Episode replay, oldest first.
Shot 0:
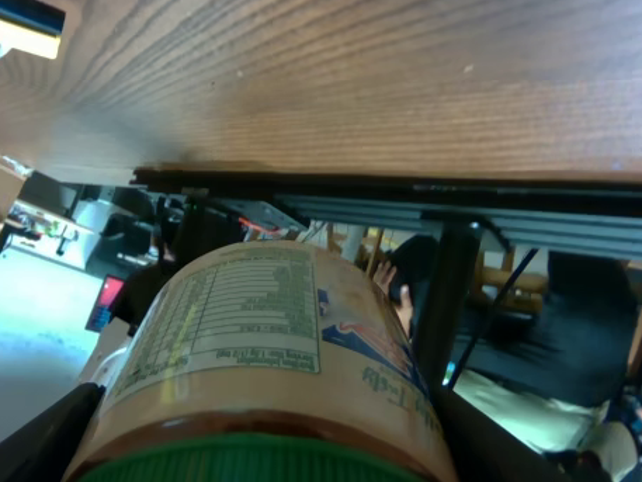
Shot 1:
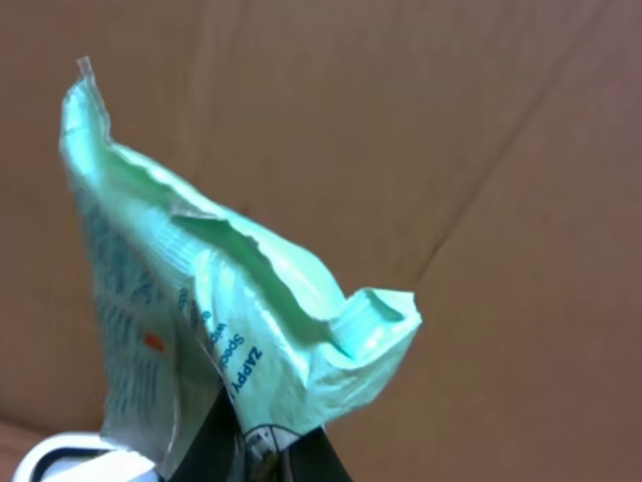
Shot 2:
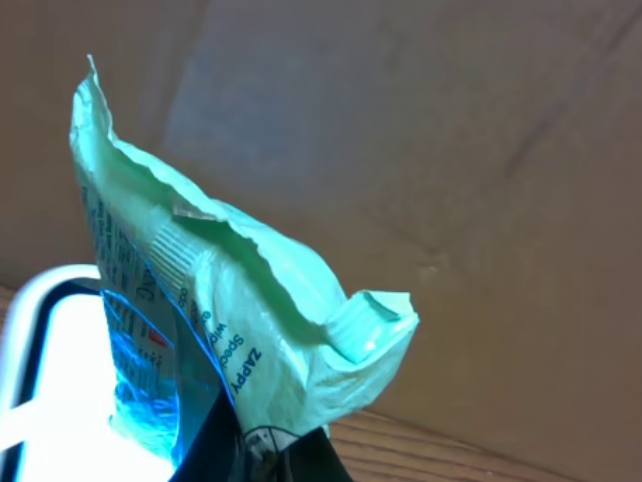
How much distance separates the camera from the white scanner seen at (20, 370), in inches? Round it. Roughly 5 in
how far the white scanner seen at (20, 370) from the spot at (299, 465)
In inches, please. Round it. Roughly 5 in
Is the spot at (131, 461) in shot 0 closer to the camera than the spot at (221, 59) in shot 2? Yep
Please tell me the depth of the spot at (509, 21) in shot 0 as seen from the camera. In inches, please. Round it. Roughly 6 in
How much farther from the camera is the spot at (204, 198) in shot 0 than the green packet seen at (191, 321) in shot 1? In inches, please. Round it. 14 in
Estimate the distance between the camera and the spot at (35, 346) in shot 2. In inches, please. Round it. Roughly 6 in
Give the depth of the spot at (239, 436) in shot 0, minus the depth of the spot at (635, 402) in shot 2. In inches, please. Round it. -9 in
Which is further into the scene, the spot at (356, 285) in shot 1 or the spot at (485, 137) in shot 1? The spot at (356, 285) in shot 1
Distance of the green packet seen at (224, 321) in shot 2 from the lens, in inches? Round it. Roughly 3 in
